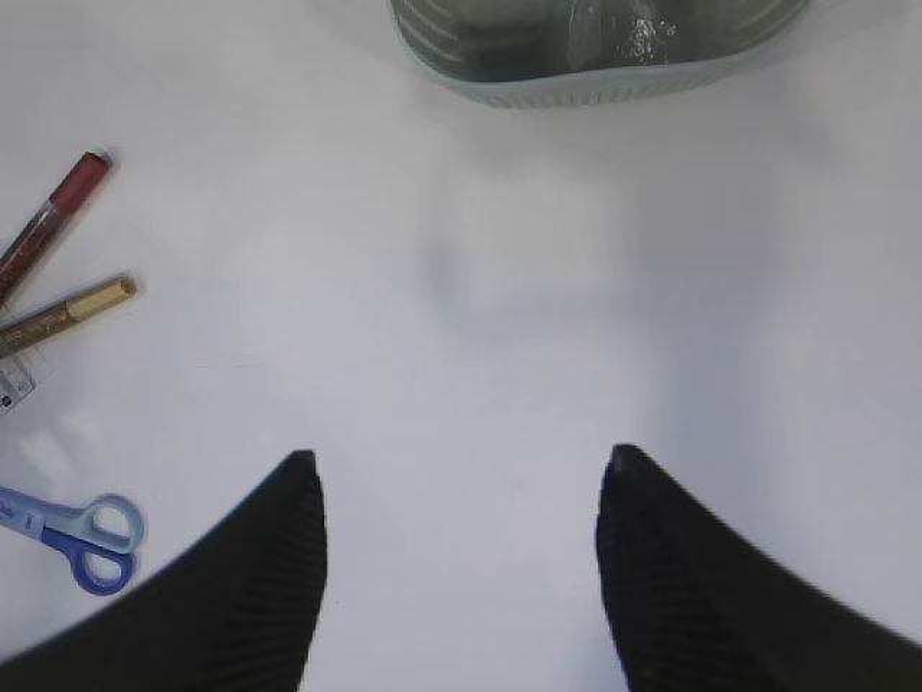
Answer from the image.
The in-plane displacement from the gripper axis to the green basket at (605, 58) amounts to 7 cm right and 5 cm up.
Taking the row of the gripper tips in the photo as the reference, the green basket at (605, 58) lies above it.
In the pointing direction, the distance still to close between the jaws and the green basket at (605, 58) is 25 cm.
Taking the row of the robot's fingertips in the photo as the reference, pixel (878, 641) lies below it.
